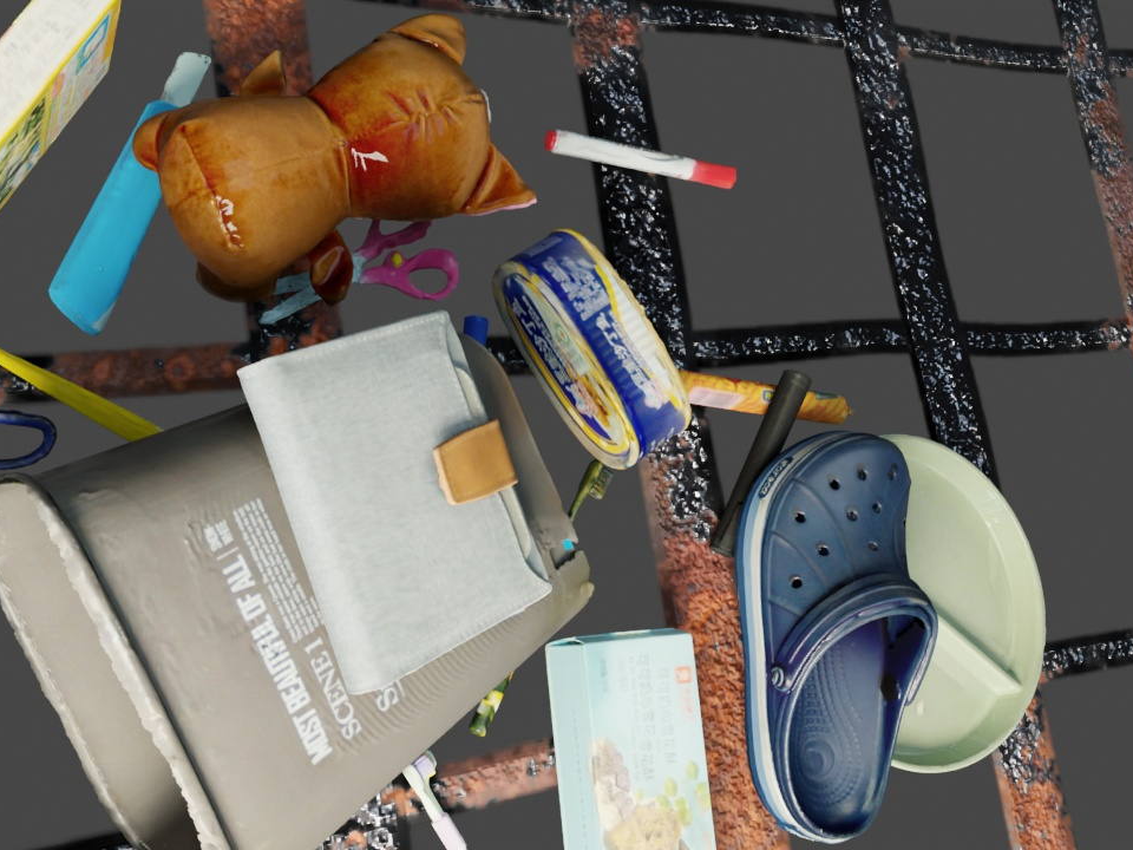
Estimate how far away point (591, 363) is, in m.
0.639
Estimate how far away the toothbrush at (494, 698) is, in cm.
65.3
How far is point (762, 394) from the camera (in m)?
0.726
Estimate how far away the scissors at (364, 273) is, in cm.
64.6
